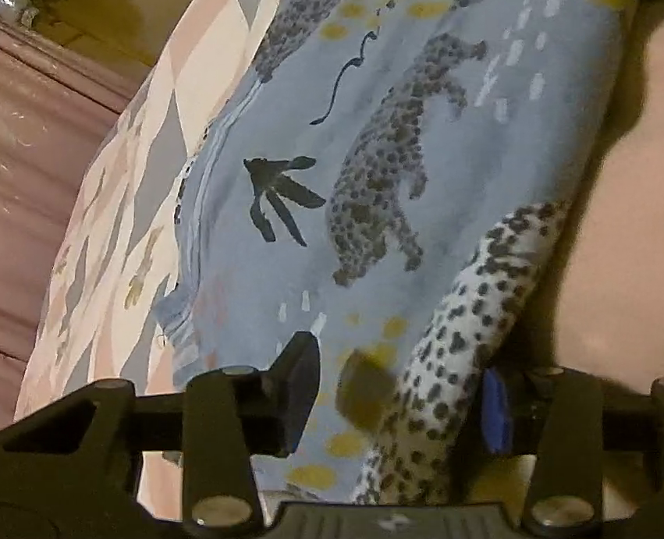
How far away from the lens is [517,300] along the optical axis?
119mm

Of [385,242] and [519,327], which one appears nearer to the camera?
[519,327]

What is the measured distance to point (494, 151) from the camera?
0.135 metres

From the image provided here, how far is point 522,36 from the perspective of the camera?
13.7 cm

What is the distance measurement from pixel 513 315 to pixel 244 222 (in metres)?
0.128

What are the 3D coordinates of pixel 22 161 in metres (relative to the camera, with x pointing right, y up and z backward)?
(-1.204, 0.376, -1.953)

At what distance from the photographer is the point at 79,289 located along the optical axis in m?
1.013

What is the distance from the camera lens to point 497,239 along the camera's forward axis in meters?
0.124

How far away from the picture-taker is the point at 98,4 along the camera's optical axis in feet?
7.573

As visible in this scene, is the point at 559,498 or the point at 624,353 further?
the point at 624,353

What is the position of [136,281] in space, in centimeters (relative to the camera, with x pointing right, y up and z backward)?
(-17.4, -1.3, -49.0)

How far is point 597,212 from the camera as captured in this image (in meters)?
0.115

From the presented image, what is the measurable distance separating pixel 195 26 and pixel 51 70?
180.5 cm

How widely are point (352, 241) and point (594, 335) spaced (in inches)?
3.43

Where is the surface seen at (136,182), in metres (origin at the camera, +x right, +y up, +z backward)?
(-0.239, 0.100, -0.661)

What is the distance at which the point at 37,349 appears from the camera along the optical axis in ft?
3.875

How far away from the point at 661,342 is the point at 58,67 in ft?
8.244

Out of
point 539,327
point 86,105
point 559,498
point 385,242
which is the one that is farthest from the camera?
point 86,105

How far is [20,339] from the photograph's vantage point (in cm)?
176.5

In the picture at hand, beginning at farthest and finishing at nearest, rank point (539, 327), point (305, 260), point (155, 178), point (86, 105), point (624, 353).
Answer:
point (86, 105) → point (155, 178) → point (305, 260) → point (539, 327) → point (624, 353)

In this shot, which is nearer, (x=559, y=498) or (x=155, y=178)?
(x=559, y=498)

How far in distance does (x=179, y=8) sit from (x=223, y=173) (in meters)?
2.490

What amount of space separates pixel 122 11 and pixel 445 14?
270.7 cm
